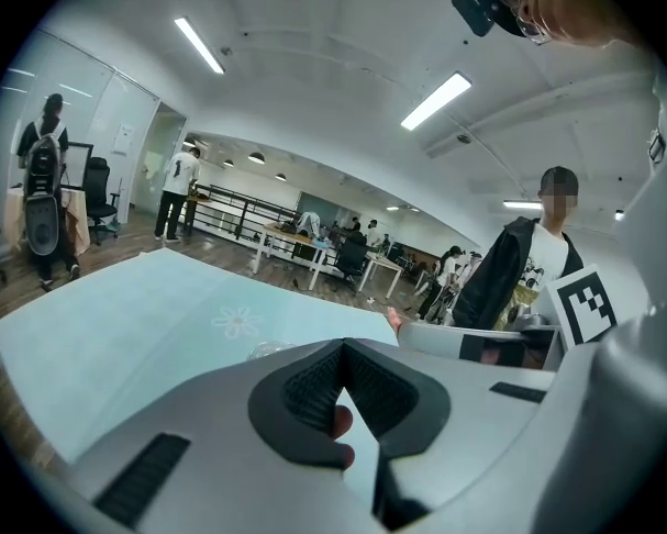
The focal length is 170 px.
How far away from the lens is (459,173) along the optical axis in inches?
120.46

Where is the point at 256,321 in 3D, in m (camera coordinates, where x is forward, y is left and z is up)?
(0.486, 0.242, -0.172)

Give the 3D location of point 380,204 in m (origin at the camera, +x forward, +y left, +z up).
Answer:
(5.061, -1.529, 2.016)

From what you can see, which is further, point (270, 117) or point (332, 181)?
point (332, 181)

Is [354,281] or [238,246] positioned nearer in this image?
[238,246]

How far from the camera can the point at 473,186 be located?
3222 millimetres

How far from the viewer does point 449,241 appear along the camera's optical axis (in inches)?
164.11

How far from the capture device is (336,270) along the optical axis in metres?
3.553

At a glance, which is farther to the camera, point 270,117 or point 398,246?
point 398,246

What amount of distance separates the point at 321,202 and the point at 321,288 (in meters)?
3.425

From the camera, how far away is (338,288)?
2.964 meters

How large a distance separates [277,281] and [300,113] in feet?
10.289

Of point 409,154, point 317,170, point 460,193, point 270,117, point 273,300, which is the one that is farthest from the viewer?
point 317,170

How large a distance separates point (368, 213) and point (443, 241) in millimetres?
2466

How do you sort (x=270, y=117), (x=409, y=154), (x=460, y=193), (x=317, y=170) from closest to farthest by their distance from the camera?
(x=270, y=117), (x=409, y=154), (x=460, y=193), (x=317, y=170)

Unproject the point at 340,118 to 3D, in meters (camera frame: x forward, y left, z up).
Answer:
(2.539, -0.111, 2.872)

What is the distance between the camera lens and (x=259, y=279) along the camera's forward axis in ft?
7.000

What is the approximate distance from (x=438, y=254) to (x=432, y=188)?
2010 millimetres

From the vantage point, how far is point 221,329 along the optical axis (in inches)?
15.63

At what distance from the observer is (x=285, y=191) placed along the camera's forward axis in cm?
486.3

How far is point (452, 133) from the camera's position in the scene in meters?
2.073

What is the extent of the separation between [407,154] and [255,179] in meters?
4.397

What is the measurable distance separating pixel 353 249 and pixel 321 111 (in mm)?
2808
